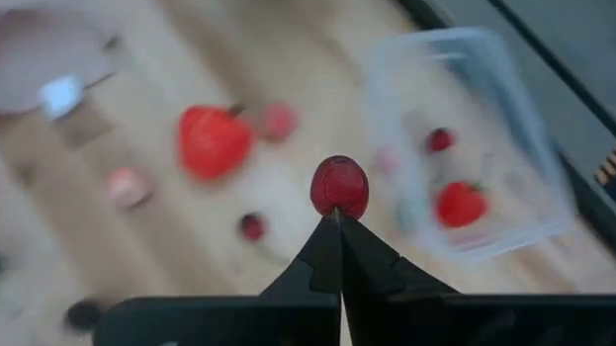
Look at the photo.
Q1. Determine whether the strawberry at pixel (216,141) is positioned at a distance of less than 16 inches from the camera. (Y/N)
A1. Y

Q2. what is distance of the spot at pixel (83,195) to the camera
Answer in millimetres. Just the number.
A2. 250

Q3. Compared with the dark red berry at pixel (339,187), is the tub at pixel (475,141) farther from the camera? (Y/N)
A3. Y

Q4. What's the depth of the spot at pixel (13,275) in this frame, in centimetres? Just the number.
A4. 22.7

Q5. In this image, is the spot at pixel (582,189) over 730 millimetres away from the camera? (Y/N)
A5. N

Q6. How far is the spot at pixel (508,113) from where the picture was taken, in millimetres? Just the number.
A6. 282

